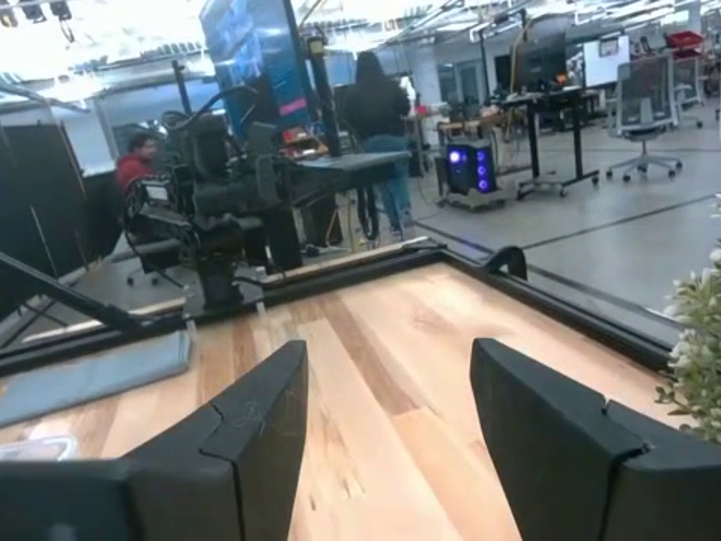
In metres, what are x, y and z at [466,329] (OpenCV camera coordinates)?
(0.121, 0.068, 0.567)

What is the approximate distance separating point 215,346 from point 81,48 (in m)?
4.494

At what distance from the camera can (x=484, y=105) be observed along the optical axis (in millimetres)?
4954

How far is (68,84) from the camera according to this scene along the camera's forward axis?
4.107m

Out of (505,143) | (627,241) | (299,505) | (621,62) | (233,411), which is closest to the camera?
(233,411)

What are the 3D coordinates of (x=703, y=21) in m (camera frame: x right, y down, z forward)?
(3.284, -2.382, 4.769)

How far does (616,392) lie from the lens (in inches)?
16.01

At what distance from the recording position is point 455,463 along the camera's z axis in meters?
0.361

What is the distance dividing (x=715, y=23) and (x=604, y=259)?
11.216 feet

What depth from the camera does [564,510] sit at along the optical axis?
70mm

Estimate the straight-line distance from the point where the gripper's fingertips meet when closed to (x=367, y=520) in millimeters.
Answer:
260

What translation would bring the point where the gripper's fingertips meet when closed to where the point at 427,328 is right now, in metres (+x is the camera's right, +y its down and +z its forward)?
(0.073, 0.050, 0.481)

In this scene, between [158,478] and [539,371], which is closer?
[158,478]

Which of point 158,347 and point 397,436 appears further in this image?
point 158,347

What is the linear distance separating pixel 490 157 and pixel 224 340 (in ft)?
15.119

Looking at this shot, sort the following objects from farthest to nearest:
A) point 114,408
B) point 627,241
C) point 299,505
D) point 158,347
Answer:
point 627,241
point 158,347
point 114,408
point 299,505

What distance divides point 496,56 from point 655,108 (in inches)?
61.85

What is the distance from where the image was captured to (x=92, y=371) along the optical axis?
24.22 inches

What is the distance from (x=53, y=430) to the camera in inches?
19.89

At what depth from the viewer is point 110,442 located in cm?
46.6

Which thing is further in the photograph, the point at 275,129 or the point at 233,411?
the point at 275,129

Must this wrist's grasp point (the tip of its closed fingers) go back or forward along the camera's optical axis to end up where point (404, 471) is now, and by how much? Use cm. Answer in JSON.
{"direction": "forward", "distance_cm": 25.4}

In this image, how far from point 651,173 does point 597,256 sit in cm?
234.6

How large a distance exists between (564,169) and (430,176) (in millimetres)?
1400

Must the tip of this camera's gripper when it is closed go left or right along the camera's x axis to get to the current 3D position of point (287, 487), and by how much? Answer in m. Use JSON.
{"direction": "left", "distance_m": 0.019}

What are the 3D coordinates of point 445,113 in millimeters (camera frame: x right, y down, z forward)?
(850, -1581, 4952)

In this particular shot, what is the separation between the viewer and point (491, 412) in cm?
9.4
